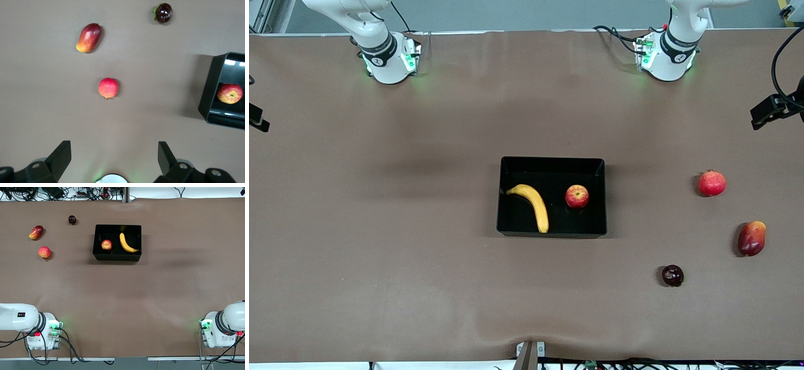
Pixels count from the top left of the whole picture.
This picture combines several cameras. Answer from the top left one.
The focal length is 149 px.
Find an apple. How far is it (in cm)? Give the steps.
Position in the image: (230, 93)
Endpoints: (230, 83), (230, 103)
Apparent size = 103 - 83 = 20 px
Real size ≈ 7.0 cm
Depth = focal length * real size / apparent size = 149 * 7.0 / 20 = 52.1 cm
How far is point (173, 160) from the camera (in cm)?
11.5
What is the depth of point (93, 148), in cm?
69.7
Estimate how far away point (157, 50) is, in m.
0.566
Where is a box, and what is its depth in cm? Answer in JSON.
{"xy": [211, 88], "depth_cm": 50.8}
